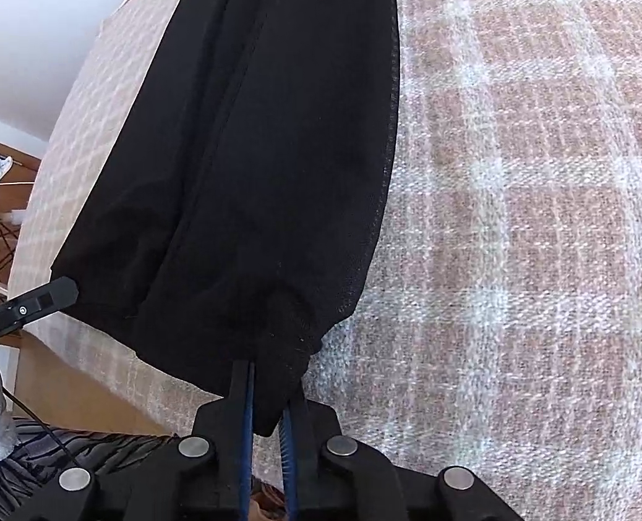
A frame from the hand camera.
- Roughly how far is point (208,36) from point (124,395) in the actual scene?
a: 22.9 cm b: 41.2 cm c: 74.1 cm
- a
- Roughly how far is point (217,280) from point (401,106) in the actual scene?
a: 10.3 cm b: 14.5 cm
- a
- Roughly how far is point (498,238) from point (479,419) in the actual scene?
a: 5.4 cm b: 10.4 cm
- a
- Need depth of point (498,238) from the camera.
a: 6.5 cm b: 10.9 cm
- b
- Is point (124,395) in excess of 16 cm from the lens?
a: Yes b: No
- a
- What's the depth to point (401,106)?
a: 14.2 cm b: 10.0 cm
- a
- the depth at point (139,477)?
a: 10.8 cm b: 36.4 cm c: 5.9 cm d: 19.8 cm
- c
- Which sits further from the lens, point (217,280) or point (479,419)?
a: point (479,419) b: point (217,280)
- b
